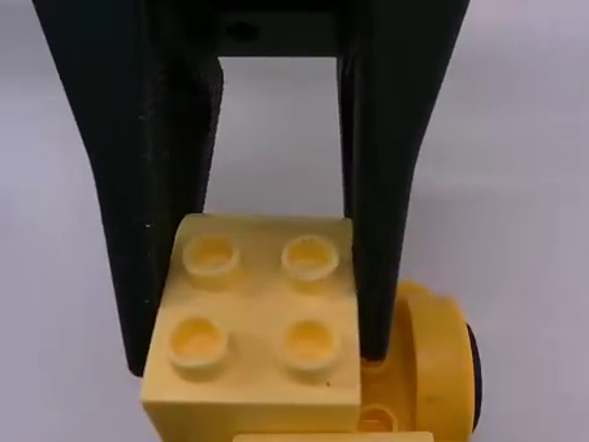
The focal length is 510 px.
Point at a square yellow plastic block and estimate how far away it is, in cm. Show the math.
Location: (254, 352)
Edges: (154, 330), (356, 330)
Size in pixels = 356 - 154 = 202 px
Real size: about 3.2 cm
Depth = focal length * real size / size in pixels = 510 * 3.2 / 202 = 8.1 cm
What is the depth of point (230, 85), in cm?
22.0
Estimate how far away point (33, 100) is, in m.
0.213
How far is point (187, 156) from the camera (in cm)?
10.6
